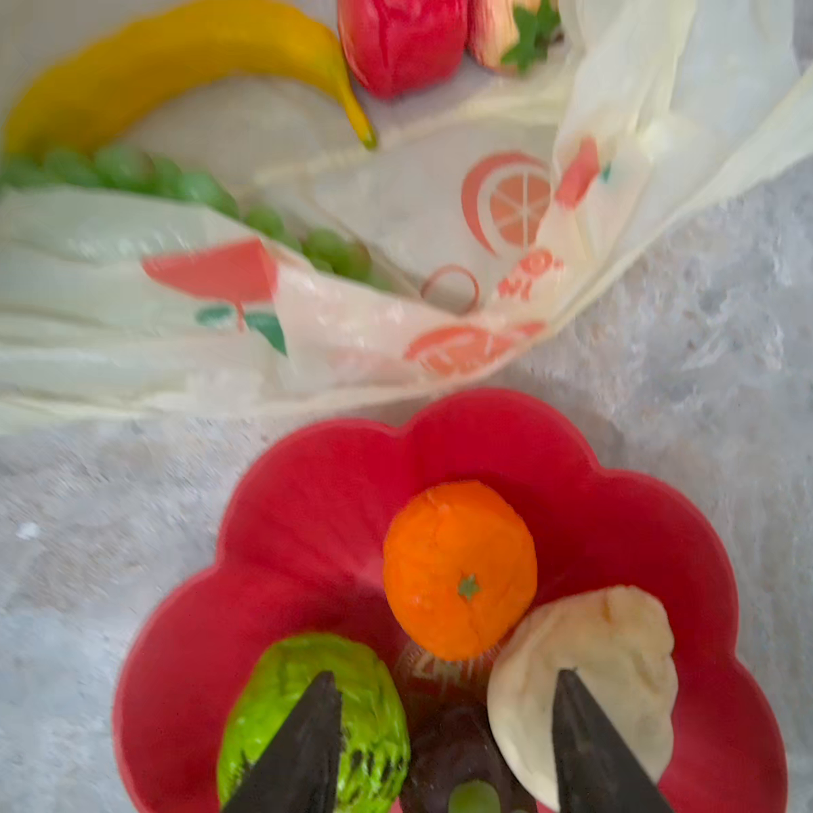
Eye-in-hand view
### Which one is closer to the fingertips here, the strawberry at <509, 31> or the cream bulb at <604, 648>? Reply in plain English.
From the fingertips, the nearer of the strawberry at <509, 31> and the cream bulb at <604, 648> is the cream bulb.

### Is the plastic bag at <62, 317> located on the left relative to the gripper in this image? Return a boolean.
True

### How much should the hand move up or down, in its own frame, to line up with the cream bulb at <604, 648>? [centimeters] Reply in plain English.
The TCP, moving up or down in the gripper's frame to center on the cream bulb at <604, 648>, needs to go 5 cm down.

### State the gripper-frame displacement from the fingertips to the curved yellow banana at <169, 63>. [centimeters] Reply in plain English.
The arm brings its fingertips to the curved yellow banana at <169, 63> by translating the gripper 16 cm to the left, 14 cm up and 24 cm forward.

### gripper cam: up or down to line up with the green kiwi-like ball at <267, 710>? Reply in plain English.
To point right at the green kiwi-like ball at <267, 710>, the image-frame shift for the gripper is down.

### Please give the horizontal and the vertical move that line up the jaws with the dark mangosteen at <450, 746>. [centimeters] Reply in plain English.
Before approaching the dark mangosteen at <450, 746>, the arm must first move 0 cm to the left and 10 cm down.

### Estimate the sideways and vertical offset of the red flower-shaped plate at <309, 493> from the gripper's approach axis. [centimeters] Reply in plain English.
In the gripper's own frame, pointing the fingers straight at the red flower-shaped plate at <309, 493> calls for a shift of 6 cm to the left and 2 cm down.

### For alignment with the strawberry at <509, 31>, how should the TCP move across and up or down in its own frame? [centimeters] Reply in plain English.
The sideways and vertical offset from the gripper's axis to the strawberry at <509, 31> is 3 cm to the right and 16 cm up.

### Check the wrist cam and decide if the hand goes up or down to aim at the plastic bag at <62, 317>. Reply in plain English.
In the camera picture, the jaws need to travel toward the plastic bag at <62, 317> by going up.

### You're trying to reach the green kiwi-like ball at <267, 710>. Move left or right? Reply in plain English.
In the photo, the green kiwi-like ball at <267, 710> is found to the left of the gripper.

